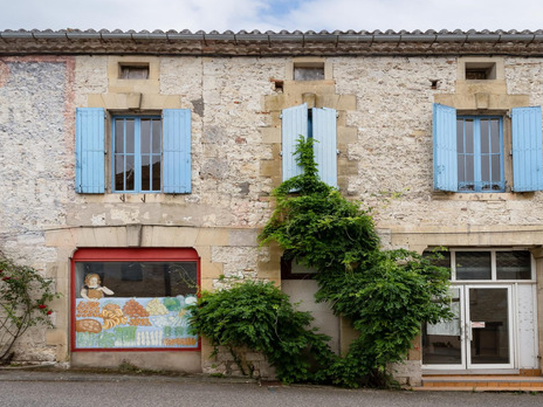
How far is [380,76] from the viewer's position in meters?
9.40

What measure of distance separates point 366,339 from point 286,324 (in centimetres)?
122

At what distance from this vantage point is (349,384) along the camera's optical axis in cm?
849

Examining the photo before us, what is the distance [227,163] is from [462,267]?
4262mm

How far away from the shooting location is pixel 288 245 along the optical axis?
28.3 ft

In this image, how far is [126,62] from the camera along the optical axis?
9.39m

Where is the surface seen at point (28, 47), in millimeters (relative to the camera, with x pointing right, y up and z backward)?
(-3822, 2461, -9240)

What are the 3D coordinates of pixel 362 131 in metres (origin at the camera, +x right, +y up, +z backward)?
(1.47, 1.16, -9.30)

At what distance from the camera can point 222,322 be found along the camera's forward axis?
8208mm

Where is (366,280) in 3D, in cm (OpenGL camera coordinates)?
(141, -113, -849)

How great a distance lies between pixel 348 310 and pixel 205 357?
233 centimetres

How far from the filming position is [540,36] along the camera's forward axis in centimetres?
904

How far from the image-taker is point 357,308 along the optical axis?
8392mm

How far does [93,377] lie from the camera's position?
329 inches

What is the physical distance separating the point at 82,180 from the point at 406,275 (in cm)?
515

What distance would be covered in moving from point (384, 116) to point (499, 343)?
4193 millimetres

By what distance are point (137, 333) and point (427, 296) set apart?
176 inches

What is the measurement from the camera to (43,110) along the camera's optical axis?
929 centimetres
